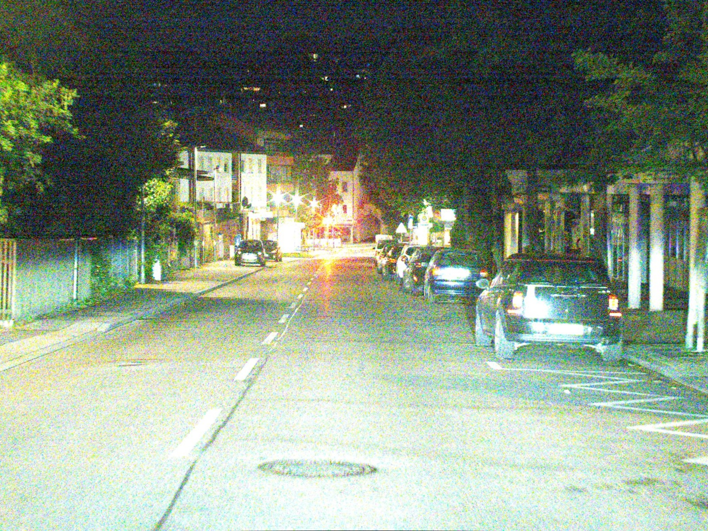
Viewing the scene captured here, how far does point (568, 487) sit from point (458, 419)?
152 inches

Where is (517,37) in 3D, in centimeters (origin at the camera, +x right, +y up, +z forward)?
(281, 388, 2602)

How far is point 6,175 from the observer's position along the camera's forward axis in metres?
26.3

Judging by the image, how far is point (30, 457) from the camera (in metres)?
10.7

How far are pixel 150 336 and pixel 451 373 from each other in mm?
8684

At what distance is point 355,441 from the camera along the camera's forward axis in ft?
38.1

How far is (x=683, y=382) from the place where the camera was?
17.7 m

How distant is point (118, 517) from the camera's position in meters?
8.20

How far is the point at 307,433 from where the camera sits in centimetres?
1199

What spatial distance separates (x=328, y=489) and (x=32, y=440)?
11.3 feet

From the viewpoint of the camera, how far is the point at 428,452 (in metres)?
11.0

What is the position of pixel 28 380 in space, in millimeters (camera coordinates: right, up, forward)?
(-3737, -1314, 17431)

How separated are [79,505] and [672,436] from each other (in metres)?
5.69

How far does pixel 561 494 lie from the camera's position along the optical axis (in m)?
9.31

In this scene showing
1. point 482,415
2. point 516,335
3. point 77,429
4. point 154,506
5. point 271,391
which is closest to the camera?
point 154,506

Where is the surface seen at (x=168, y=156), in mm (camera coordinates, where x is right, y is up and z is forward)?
(-4765, 2774, 38902)

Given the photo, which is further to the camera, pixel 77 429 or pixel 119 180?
pixel 119 180

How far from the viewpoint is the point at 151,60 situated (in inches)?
1515

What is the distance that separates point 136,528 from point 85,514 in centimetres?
54

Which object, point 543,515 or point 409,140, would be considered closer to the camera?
point 543,515

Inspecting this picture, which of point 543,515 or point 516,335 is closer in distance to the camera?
point 543,515

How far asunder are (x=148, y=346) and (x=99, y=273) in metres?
11.7

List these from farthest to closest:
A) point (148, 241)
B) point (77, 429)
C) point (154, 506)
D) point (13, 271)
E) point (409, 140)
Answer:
point (409, 140) > point (148, 241) > point (13, 271) > point (77, 429) > point (154, 506)
